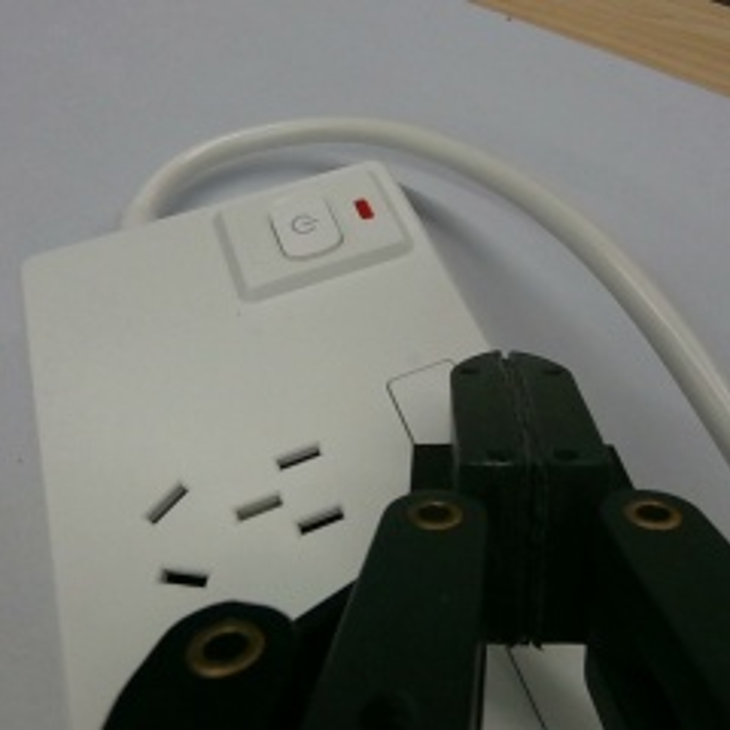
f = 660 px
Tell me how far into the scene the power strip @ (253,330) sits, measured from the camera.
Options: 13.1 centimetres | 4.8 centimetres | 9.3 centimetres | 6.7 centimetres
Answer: 13.1 centimetres
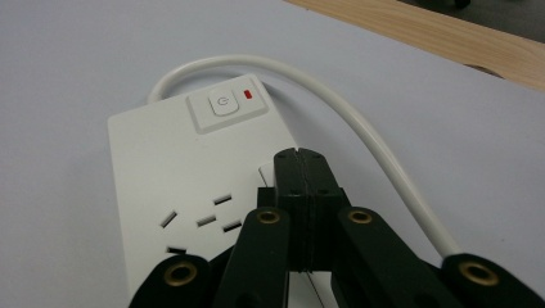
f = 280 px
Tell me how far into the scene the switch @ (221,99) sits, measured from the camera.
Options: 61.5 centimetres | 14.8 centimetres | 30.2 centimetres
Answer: 14.8 centimetres
